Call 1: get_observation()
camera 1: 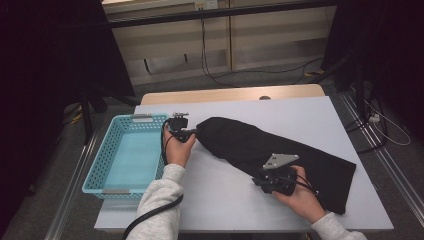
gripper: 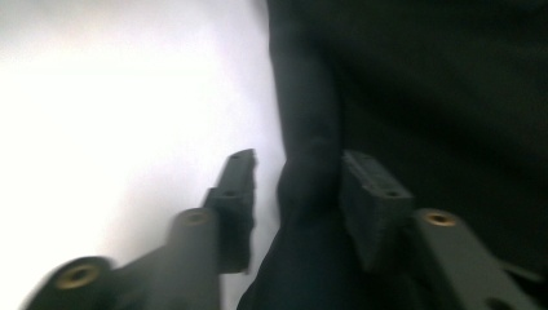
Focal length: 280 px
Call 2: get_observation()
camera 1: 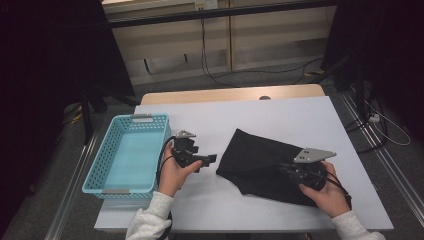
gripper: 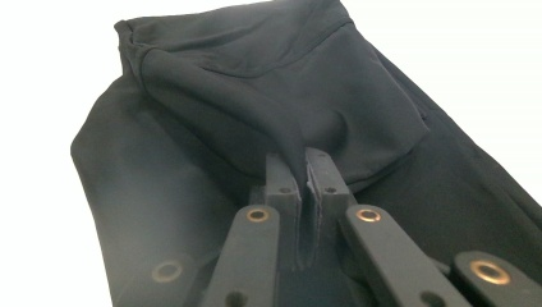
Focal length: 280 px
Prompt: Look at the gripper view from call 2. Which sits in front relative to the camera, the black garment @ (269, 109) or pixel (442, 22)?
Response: the black garment @ (269, 109)

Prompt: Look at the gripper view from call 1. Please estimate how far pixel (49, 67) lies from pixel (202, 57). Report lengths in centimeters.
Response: 9.5 cm

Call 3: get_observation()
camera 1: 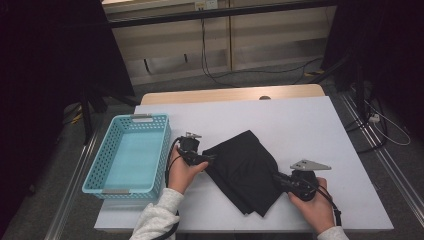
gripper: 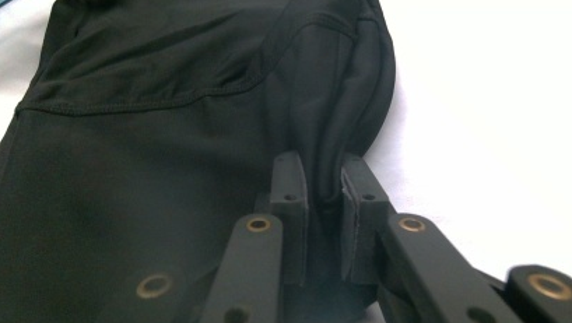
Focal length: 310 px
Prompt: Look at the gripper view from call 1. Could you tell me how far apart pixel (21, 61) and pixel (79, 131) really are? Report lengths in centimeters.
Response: 7.3 cm

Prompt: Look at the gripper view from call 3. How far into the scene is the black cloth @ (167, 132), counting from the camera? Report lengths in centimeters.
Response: 16.6 cm

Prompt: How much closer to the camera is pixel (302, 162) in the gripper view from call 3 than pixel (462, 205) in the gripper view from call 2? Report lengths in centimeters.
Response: 2.9 cm

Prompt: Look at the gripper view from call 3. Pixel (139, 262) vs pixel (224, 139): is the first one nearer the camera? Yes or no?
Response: yes

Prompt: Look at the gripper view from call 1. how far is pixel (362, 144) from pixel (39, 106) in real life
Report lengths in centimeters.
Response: 18.8 cm

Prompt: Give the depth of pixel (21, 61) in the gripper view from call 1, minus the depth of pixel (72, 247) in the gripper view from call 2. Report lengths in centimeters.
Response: 4.0 cm

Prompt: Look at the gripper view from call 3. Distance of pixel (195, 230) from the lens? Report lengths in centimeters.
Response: 13.4 cm

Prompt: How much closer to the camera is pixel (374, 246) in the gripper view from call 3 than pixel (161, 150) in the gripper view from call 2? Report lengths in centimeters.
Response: 7.7 cm

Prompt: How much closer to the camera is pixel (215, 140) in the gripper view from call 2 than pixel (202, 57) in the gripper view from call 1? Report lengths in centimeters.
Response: 3.6 cm

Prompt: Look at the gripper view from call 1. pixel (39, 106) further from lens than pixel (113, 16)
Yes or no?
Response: no

